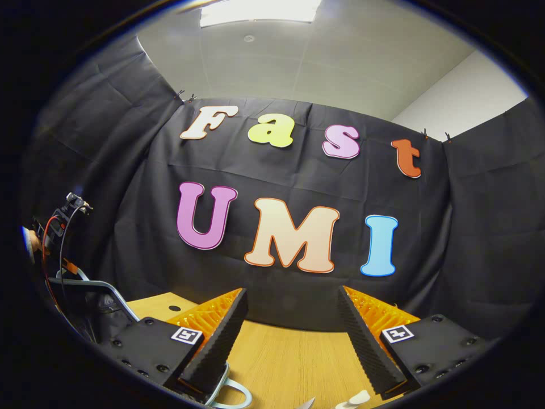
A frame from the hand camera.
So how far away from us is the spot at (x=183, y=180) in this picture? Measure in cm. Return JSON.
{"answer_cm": 80.3}
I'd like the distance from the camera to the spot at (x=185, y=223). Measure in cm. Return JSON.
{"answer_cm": 73.9}
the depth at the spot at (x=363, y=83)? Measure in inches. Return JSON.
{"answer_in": 60.9}
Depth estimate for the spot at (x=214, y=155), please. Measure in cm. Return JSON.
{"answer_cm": 83.7}
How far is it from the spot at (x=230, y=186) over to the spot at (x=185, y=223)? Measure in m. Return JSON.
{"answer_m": 0.278}
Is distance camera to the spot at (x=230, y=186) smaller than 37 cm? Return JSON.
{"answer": false}
